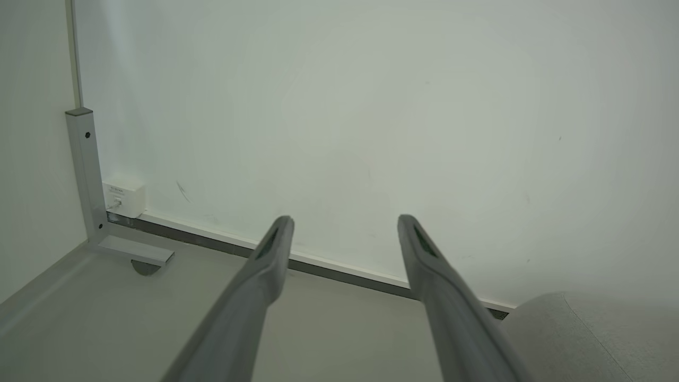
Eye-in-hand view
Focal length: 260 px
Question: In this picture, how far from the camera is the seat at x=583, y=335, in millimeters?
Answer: 451 millimeters

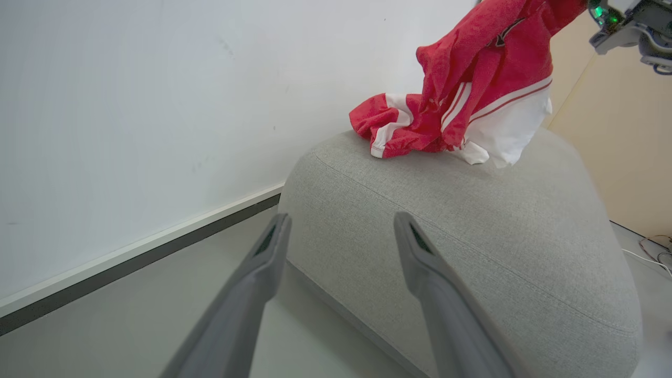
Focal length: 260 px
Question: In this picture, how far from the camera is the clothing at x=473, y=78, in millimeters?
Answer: 335 millimeters

